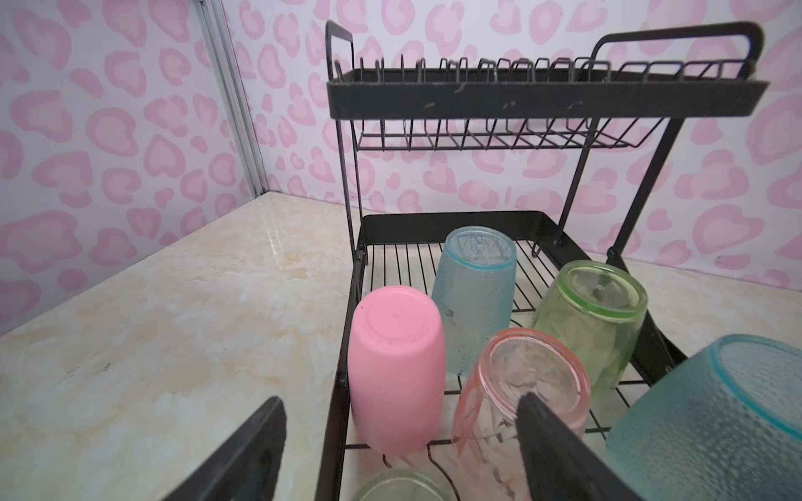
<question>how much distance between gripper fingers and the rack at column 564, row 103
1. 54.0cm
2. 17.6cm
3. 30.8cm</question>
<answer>2</answer>
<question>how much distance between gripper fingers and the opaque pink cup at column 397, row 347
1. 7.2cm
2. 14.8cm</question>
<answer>1</answer>
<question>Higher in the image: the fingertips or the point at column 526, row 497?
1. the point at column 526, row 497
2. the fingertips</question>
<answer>2</answer>
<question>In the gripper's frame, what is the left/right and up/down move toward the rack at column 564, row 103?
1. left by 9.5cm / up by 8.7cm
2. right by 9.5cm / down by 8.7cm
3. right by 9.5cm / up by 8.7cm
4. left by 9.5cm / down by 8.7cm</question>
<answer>3</answer>
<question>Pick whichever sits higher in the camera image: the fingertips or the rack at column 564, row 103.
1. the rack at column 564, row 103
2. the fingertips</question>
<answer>1</answer>
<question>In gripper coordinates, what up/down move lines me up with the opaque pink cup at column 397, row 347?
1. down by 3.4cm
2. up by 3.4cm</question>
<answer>1</answer>
